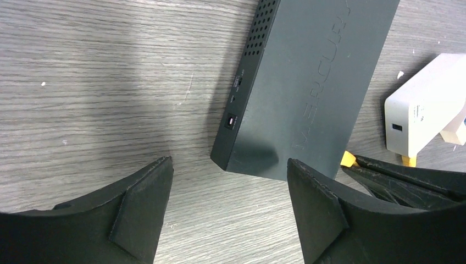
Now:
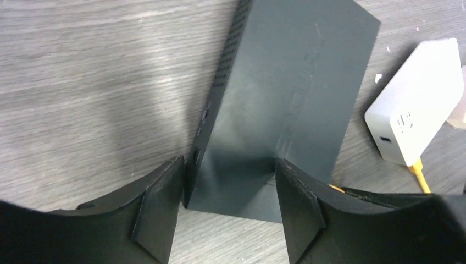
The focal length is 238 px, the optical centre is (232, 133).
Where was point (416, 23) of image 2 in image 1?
[439, 37]
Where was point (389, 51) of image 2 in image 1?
[414, 54]
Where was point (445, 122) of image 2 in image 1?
[440, 134]
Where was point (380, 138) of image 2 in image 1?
[392, 125]
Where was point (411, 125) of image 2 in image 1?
[422, 119]
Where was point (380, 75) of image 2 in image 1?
[402, 73]
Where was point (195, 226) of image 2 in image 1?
hidden
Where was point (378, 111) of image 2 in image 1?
[399, 98]
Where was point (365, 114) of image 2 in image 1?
[385, 100]
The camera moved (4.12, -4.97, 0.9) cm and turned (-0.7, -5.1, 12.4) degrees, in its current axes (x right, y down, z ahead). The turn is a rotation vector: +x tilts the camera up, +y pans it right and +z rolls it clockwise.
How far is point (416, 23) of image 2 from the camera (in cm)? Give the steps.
Match in image 1: (439, 37)
Lens distortion: small
Corrected for the turn = (439, 37) rotated by (0.7, 5.1, -12.4) degrees = (452, -23)
Disparity in y = -23 - 23 = -46 px
Pixels from centre = -23 - 133 = -156 px
Depth = (focal length × move down - pixels from centre × move ahead) / disparity = (238 × (-4.97) - (-156) × 0.9) / (-46) = (-1182.86 - (-140.4)) / (-46) = -1042.46 / (-46) = 22.7 cm
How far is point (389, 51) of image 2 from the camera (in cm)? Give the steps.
Match in image 1: (414, 54)
Lens distortion: small
Corrected for the turn = (414, 54) rotated by (0.7, 5.1, -12.4) degrees = (427, 2)
Disparity in y = 2 - 51 = -49 px
Pixels from centre = 2 - 133 = -131 px
Depth = (focal length × move down - pixels from centre × move ahead) / disparity = (238 × (-4.97) - (-131) × 0.9) / (-49) = (-1182.86 - (-117.9)) / (-49) = -1064.96 / (-49) = 21.7 cm
